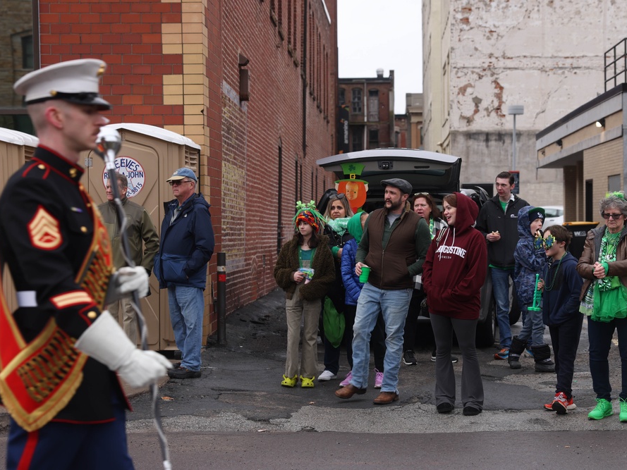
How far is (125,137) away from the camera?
29.1 feet

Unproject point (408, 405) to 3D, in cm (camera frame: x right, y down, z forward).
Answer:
(81, 145, 708)

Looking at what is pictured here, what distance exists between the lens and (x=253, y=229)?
14.5m

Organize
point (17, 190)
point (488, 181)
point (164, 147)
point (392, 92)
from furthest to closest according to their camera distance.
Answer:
point (392, 92)
point (488, 181)
point (164, 147)
point (17, 190)

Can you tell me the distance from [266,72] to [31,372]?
1372 cm

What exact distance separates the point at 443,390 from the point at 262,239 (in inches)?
358

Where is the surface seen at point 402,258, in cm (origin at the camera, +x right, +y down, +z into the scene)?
(77, 20, 721)

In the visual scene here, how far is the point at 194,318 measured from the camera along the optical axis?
7.96 m

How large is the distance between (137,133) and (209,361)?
8.34 feet

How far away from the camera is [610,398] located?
650 cm

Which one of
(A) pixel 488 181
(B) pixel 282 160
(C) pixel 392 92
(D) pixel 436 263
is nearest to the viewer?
(D) pixel 436 263

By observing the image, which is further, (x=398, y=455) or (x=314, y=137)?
(x=314, y=137)

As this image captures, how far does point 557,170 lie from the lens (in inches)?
1530

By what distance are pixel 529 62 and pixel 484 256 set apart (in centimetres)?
3375

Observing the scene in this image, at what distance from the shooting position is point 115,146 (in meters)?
3.03

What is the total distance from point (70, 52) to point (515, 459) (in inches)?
275

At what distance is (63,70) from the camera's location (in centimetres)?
272

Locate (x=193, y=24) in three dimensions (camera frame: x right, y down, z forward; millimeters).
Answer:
(-1382, -2431, 9653)

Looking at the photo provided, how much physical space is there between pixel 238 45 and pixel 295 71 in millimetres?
9102

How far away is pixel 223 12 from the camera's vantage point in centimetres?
1118

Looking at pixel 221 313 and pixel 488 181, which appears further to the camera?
pixel 488 181

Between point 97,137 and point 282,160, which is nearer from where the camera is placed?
point 97,137

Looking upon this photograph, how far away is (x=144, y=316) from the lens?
8849mm
